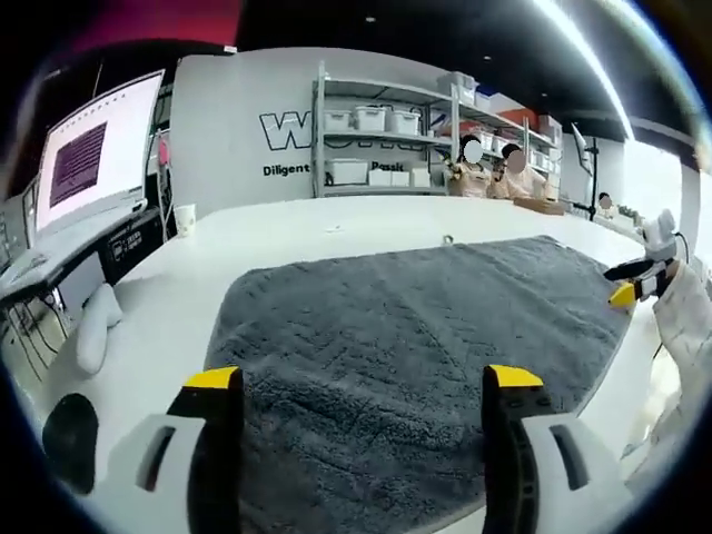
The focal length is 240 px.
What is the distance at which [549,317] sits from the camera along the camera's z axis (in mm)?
192

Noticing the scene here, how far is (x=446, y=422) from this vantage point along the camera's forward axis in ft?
0.36

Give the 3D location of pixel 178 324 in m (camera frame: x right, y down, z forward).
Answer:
(-0.194, 0.061, 0.190)

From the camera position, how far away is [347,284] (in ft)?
0.89

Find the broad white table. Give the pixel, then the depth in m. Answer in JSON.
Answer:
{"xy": [278, 228], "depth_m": 0.532}

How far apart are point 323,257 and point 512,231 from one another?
0.50 metres

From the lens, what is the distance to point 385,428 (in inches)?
4.33

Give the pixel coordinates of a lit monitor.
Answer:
[95, 150]

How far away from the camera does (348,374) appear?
0.490 feet

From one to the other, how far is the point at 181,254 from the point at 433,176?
9.705 ft

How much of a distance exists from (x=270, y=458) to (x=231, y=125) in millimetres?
2885

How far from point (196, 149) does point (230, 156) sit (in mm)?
443

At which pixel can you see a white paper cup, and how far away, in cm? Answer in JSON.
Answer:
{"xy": [185, 219], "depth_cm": 50.4}

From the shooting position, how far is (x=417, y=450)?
0.10 m

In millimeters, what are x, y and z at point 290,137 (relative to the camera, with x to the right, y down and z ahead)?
(-789, -1469, 2294)

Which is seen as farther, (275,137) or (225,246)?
(275,137)

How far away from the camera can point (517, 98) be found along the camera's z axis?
9.247 feet

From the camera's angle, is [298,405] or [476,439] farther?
[298,405]

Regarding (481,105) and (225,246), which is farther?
(481,105)

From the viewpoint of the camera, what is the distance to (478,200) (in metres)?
1.13
